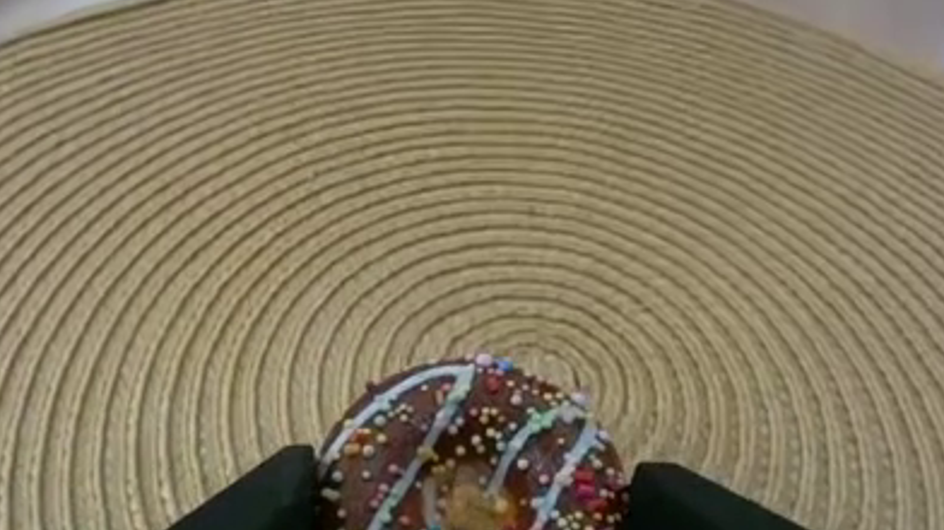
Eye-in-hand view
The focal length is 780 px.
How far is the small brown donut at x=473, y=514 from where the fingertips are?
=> 0.6 cm
